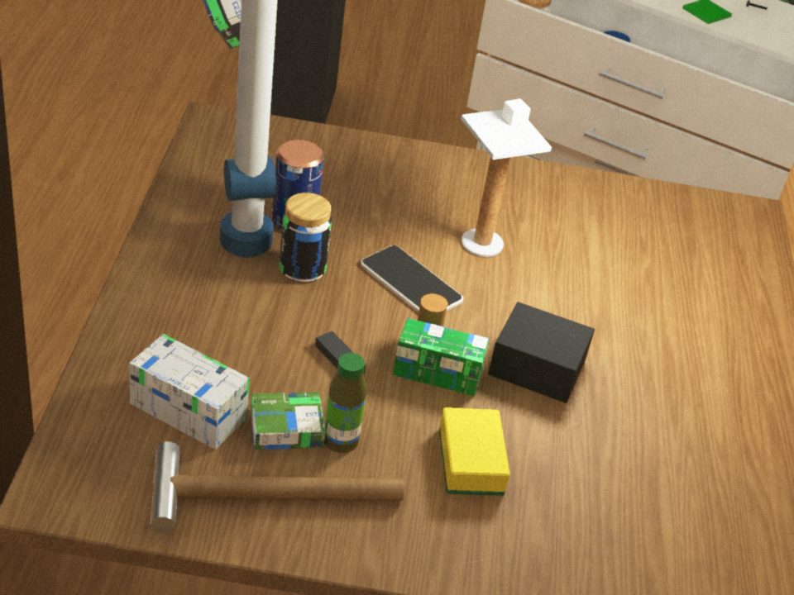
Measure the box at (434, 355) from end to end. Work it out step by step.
Real size ≈ 10.8 cm
Edge pixels: (398, 346), (482, 367)
Apparent size = √((482 − 398)² + (367 − 346)²) = 87 px
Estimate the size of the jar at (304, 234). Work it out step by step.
Real size ≈ 12.1 cm
Edge pixels: (300, 281), (309, 193)
Apparent size = √((309 − 300)² + (281 − 193)²) = 88 px
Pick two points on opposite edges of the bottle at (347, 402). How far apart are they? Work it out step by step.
Real size ≈ 4.3 cm
Edge pixels: (327, 400), (364, 405)
Apparent size = √((364 − 327)² + (405 − 400)²) = 37 px
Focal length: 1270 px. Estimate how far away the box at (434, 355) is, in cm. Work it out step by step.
Distance = focal length × real size / apparent size = 1270 × 10.8 / 87 = 157.7 cm
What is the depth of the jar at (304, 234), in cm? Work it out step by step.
Distance = focal length × real size / apparent size = 1270 × 12.1 / 88 = 174.6 cm
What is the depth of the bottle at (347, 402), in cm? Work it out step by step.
Distance = focal length × real size / apparent size = 1270 × 4.3 / 37 = 147.6 cm
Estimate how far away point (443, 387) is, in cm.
160.8
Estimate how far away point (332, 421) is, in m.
1.476
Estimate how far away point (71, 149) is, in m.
3.519
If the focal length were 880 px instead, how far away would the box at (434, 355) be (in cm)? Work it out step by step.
Distance = focal length × real size / apparent size = 880 × 10.8 / 87 = 109.2 cm
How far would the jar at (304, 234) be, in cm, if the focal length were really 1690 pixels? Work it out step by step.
Distance = focal length × real size / apparent size = 1690 × 12.1 / 88 = 232.4 cm
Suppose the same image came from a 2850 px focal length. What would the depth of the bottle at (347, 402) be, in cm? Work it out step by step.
Distance = focal length × real size / apparent size = 2850 × 4.3 / 37 = 331.2 cm
